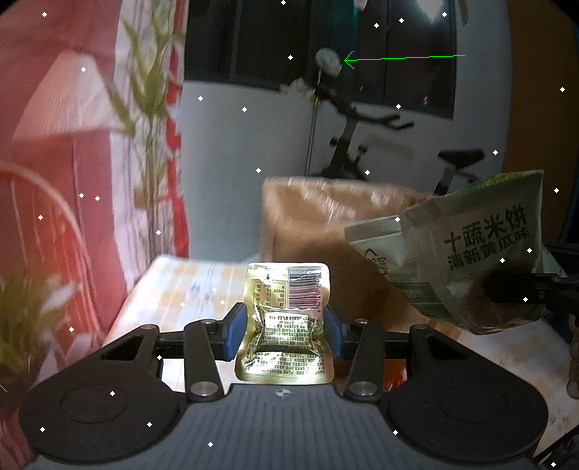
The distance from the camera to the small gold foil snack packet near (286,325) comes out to 0.15 m.
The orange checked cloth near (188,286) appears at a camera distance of 0.50 m.
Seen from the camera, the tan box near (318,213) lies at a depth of 0.42 m.
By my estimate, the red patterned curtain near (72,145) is 0.27 m from the camera.
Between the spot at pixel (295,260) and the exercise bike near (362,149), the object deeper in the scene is the exercise bike near (362,149).
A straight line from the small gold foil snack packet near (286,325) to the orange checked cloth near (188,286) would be 0.40 m long.
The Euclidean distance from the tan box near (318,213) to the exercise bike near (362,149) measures 1.04 m.
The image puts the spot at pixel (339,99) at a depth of 1.25 m.
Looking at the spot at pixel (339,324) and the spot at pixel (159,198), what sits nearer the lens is the spot at pixel (339,324).
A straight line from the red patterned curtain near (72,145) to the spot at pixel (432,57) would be 1.76 m long.
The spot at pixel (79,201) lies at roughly 0.31 m from the camera.
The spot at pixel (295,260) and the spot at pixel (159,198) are 0.53 m apart.
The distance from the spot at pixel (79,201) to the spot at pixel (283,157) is 1.36 m.
